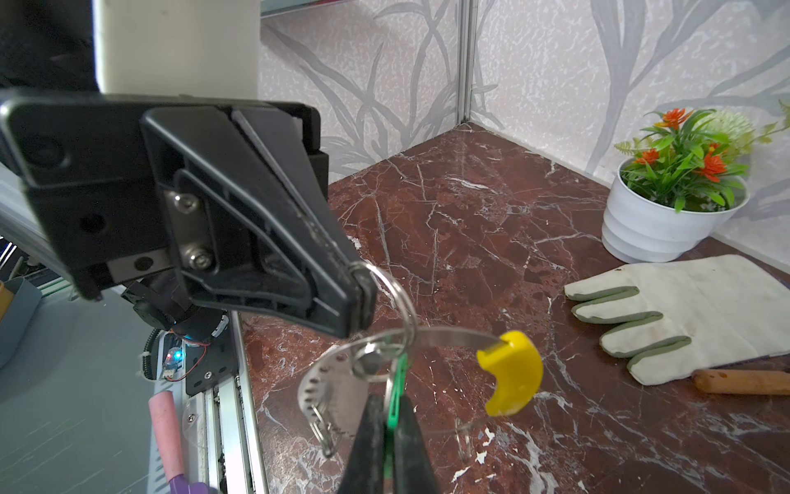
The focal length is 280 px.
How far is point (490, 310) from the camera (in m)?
0.41
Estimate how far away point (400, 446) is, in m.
0.07
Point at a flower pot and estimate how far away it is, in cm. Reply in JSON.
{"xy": [648, 234], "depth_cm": 37.0}
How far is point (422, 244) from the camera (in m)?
0.52
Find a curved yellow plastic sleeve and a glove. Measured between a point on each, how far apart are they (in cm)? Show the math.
Curved yellow plastic sleeve: pixel (522, 361), depth ≈ 9.4 cm
Glove: pixel (703, 313), depth ≈ 34.8 cm
Gap in the image plane ≈ 35.6 cm
Depth gap = 34.8 - 9.4 = 25.4 cm
Total distance = √(gap in the image plane² + depth gap²) = √(35.6² + 25.4²) = 43.7 cm
